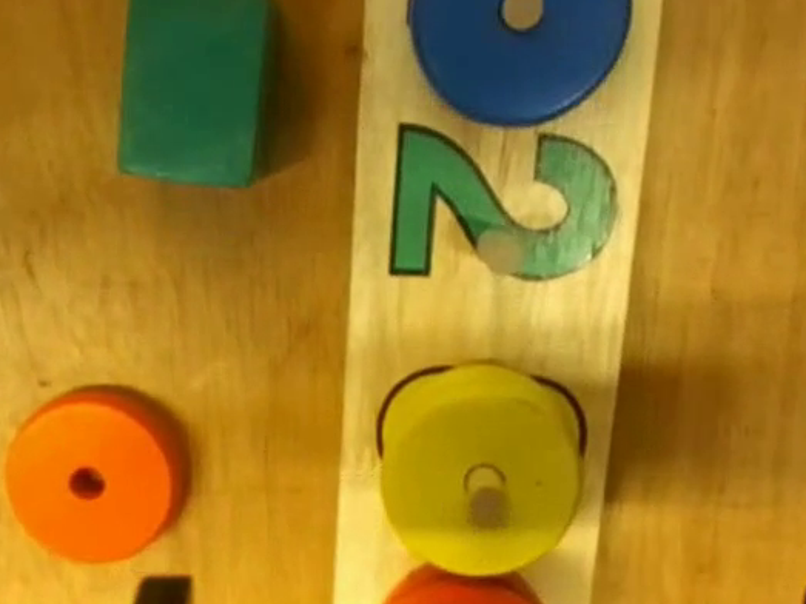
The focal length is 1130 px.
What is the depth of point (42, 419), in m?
0.233
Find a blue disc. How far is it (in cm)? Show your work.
Position in the image: (512, 79)
Edge pixels: (409, 16), (631, 16)
Apparent span = 631 − 409 = 222 px
Physical span ≈ 3.8 cm
Depth = focal length × physical span ÷ apparent span = 1130 × 3.8 ÷ 222 = 19.3 cm
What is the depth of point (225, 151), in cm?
19.1
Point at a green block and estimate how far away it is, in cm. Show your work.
Position in the image: (198, 25)
Edge pixels: (123, 76), (266, 90)
Apparent span = √((266 − 123)² + (90 − 76)²) = 144 px
Physical span ≈ 2.4 cm
Depth = focal length × physical span ÷ apparent span = 1130 × 2.4 ÷ 144 = 18.8 cm
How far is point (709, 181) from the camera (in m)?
0.218
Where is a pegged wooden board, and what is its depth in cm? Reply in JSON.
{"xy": [444, 313], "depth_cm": 22.8}
